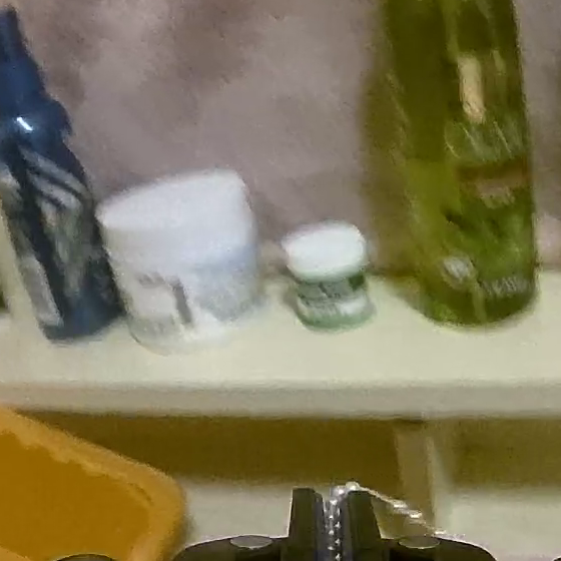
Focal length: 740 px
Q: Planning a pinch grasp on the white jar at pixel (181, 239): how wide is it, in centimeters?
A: 6.0 centimeters
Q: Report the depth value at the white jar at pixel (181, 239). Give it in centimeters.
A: 28.4 centimeters
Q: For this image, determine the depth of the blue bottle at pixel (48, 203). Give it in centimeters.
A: 30.3 centimeters
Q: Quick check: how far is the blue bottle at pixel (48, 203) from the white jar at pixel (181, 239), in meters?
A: 0.069 meters
